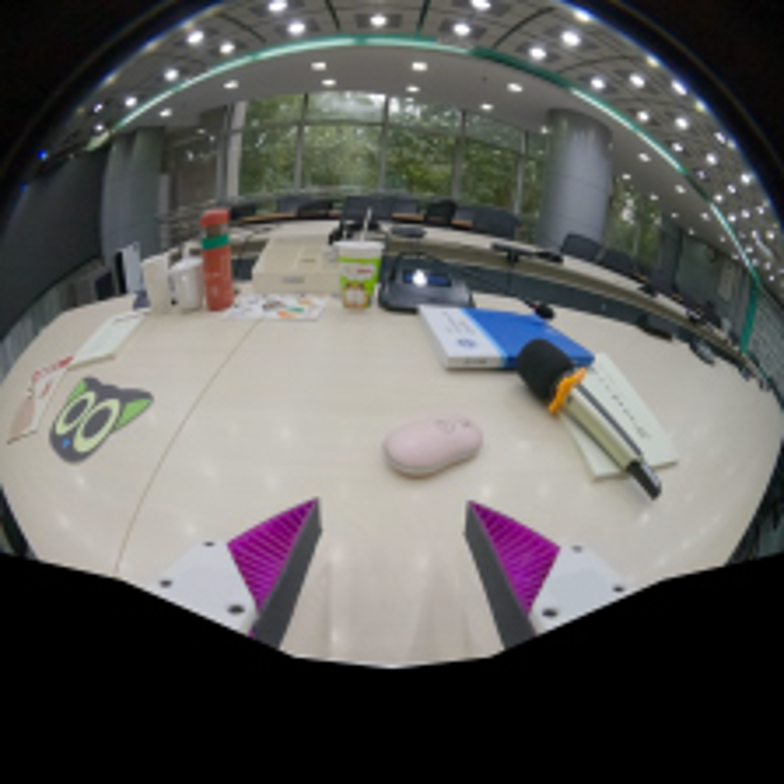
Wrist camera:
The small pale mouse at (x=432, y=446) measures 5 centimetres across.
